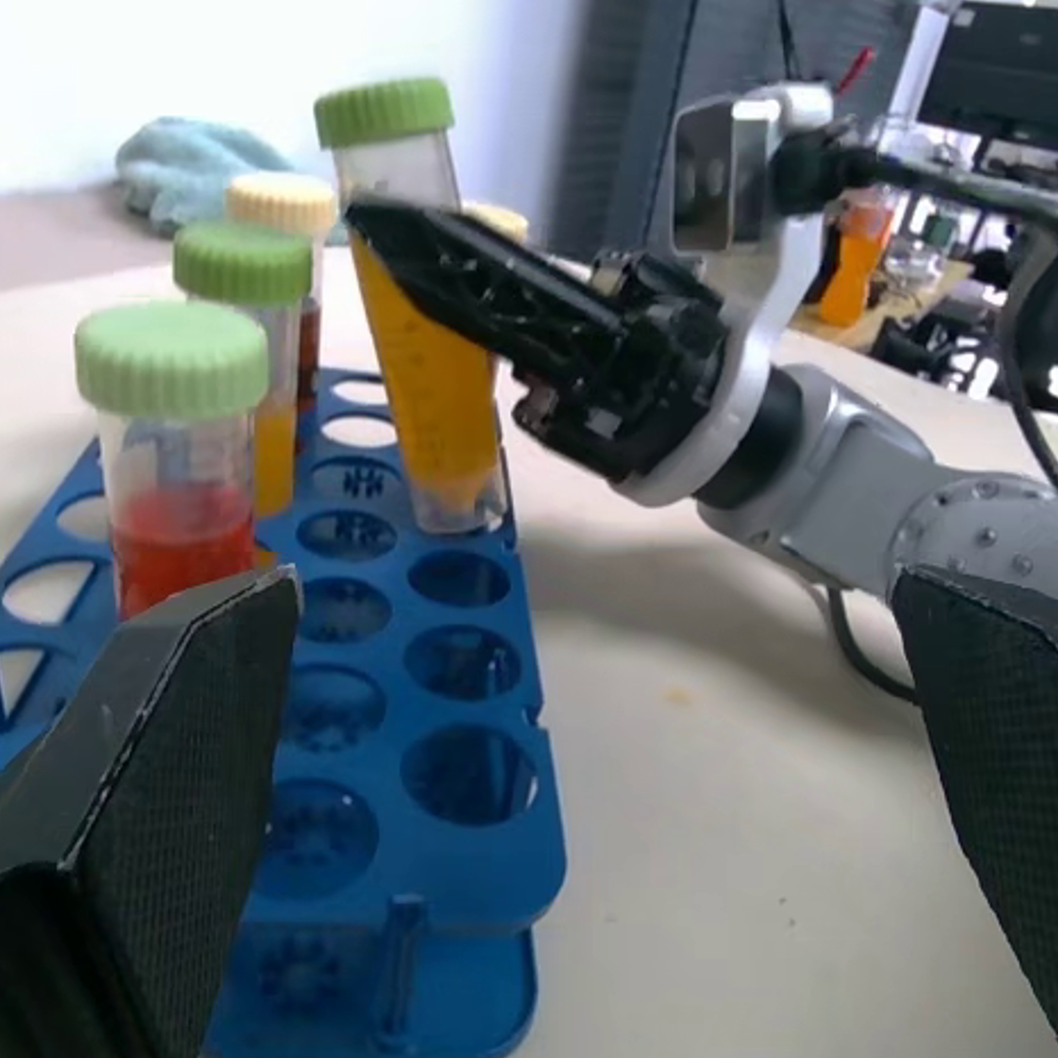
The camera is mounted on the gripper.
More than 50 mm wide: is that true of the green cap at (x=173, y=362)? No
